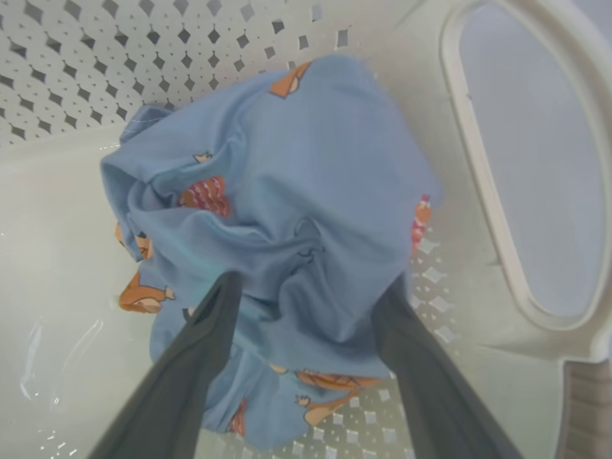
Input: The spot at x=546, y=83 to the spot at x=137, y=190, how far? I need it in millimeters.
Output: 380
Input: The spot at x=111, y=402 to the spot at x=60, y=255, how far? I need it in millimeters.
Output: 87
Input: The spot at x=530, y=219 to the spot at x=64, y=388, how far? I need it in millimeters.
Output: 366
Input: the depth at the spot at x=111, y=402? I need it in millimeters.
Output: 176
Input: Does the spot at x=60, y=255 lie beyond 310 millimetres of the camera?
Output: No.
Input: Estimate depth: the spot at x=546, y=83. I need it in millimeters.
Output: 302
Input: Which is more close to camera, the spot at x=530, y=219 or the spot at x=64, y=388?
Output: spot at x=64, y=388
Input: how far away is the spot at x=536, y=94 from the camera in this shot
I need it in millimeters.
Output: 296
